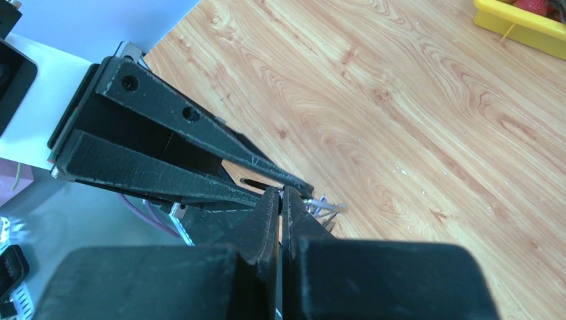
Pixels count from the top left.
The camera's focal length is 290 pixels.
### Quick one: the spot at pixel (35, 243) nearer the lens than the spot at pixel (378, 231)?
no

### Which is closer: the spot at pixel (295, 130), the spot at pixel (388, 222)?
The spot at pixel (388, 222), I think.

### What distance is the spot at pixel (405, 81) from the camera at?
Approximately 17.4 in.

